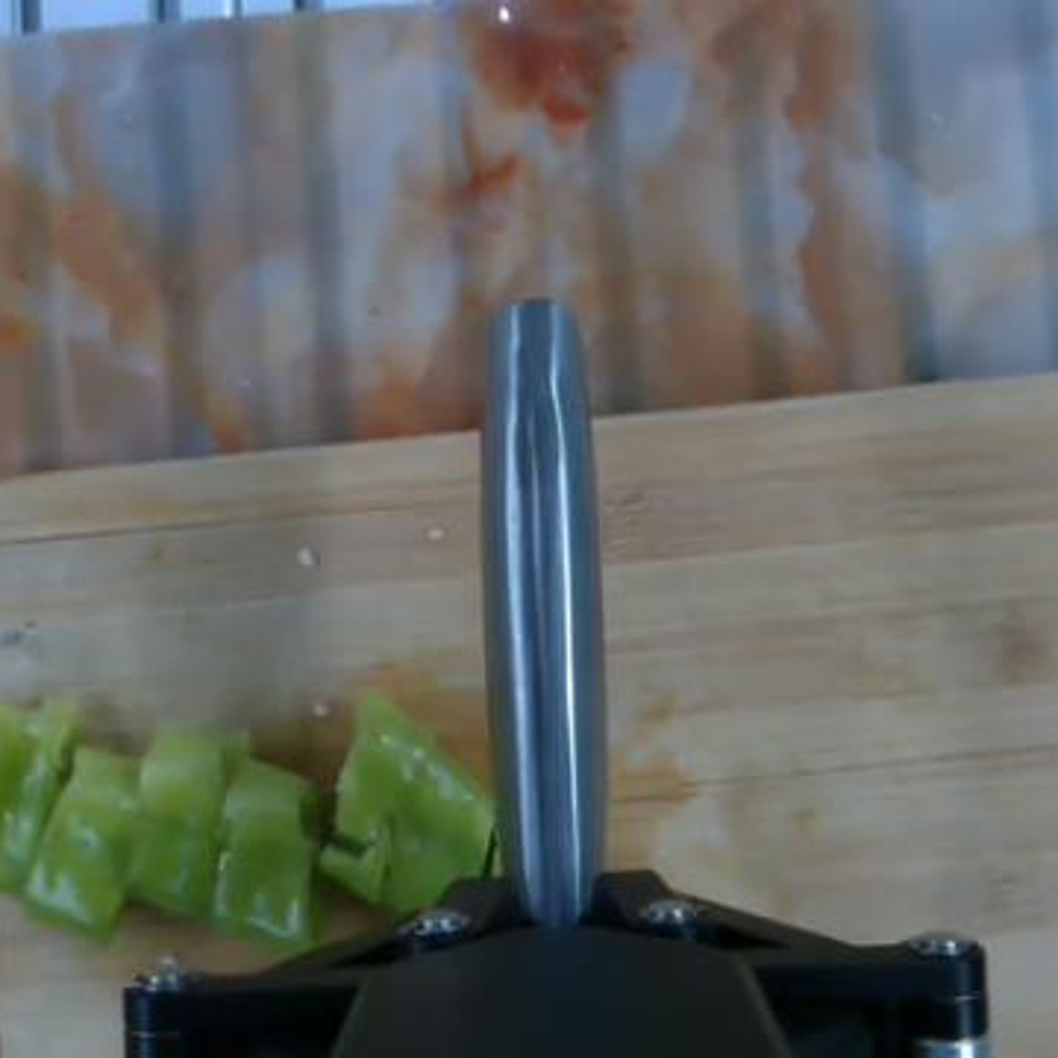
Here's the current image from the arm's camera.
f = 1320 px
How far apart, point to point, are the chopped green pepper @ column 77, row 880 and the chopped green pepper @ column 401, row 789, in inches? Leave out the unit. 3.2
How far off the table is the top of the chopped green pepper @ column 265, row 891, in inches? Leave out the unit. 1.5
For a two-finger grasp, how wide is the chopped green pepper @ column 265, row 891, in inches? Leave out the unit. 0.8
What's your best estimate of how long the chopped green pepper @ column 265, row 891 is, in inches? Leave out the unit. 1.6
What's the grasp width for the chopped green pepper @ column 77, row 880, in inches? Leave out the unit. 0.8
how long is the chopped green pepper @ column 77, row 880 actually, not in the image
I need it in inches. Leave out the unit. 1.6
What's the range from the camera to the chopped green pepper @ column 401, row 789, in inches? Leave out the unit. 12.7
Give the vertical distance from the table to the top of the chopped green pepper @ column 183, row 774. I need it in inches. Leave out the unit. 1.5
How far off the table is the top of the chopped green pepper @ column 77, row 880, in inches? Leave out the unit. 1.4
